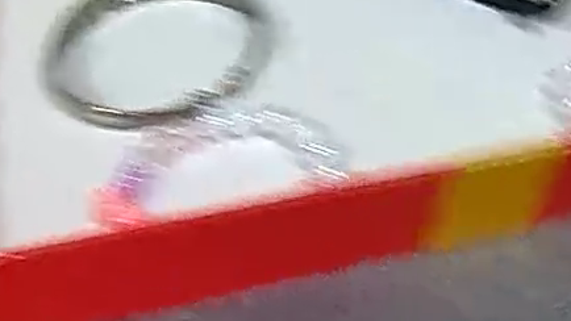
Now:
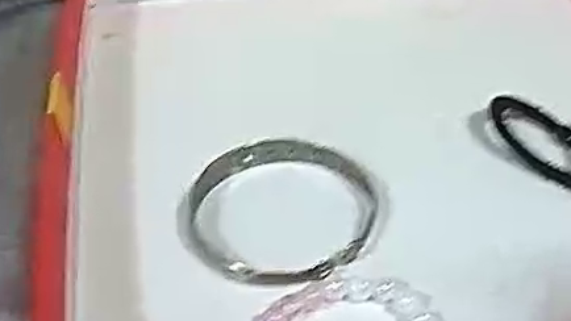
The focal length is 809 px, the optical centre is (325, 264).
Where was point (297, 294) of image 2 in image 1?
[173, 133]
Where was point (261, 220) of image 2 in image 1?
[132, 60]
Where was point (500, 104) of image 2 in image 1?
out of view
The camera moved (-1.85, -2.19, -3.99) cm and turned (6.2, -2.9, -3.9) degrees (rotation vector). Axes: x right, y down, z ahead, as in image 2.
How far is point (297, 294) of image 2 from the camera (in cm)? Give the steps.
Same point in image 1: (173, 133)
Lens distortion: small
Corrected for the turn = (173, 133) rotated by (-6.2, 2.9, 3.9) degrees = (223, 214)
Disparity in y = 214 - 294 = -80 px
Pixels from centre = 214 - 264 = -50 px
Depth = (focal length * move down - pixels from centre * move ahead) / disparity = (809 * (-2.19) - (-50) * (-3.99)) / (-80) = (-1771.71 - 199.5) / (-80) = -1971.21 / (-80) = 24.6 cm
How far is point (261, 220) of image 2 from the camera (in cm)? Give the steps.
Same point in image 1: (132, 60)
Lens distortion: too large to triangulate
Depth by eye ~ 26.6 cm
